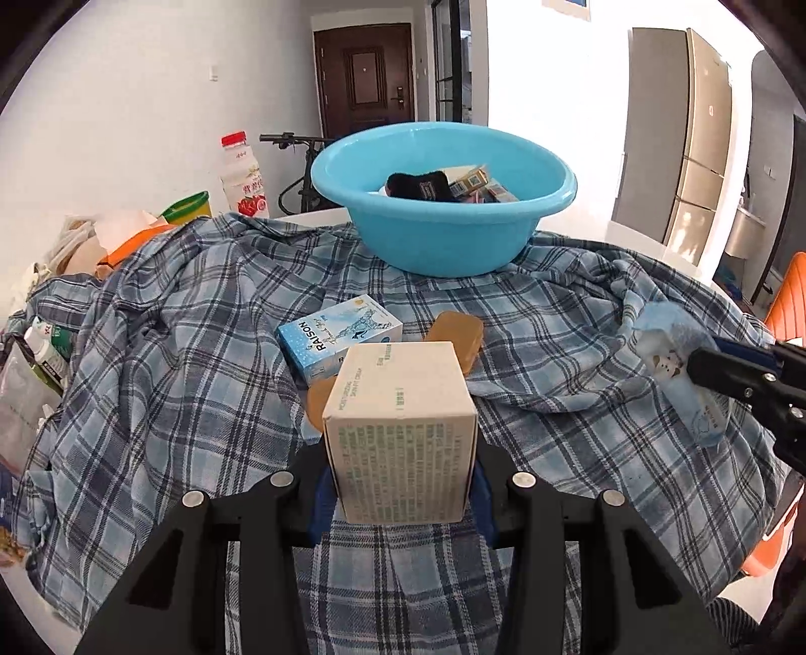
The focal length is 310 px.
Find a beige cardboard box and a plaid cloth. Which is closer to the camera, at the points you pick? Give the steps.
Beige cardboard box: pixel (398, 417), depth: about 7.8 cm
Plaid cloth: pixel (183, 394), depth: about 19.3 cm
Depths: 7.8 < 19.3
Closer to the camera: beige cardboard box
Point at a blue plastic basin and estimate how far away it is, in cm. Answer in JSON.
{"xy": [441, 240], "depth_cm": 27.1}
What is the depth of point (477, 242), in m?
0.273
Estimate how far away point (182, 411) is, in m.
0.184
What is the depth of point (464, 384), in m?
0.093
